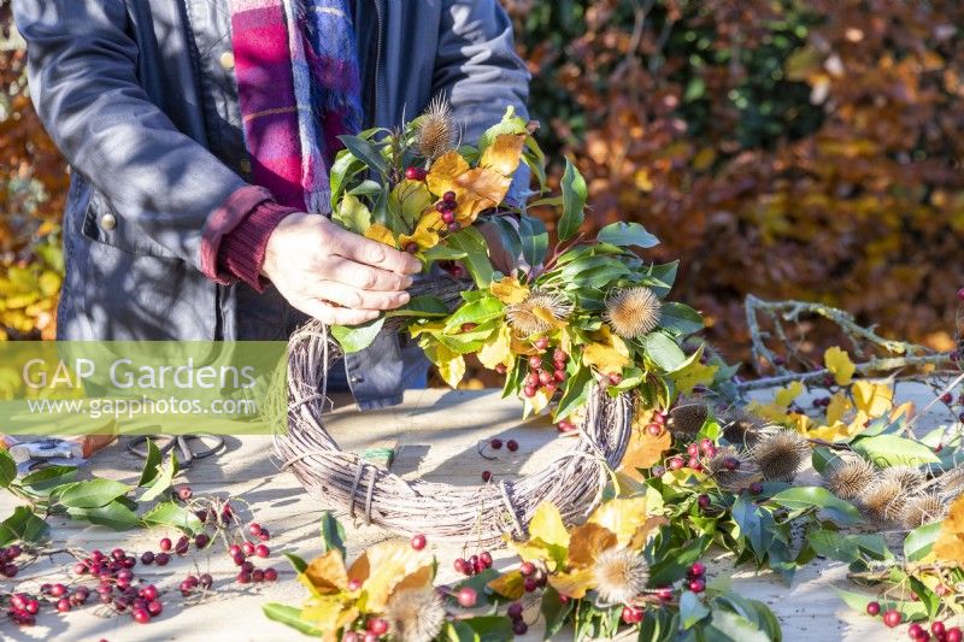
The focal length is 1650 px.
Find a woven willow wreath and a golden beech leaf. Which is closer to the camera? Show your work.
Woven willow wreath: pixel (495, 318), depth ≈ 149.4 cm
Golden beech leaf: pixel (389, 571), depth ≈ 130.2 cm
Comparison: 130.2 < 149.4
Closer to the camera: golden beech leaf
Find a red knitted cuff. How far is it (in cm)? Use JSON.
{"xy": [251, 243], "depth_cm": 154.1}
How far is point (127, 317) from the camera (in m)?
1.869
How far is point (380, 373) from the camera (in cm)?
184.9
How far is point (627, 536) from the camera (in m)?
1.338
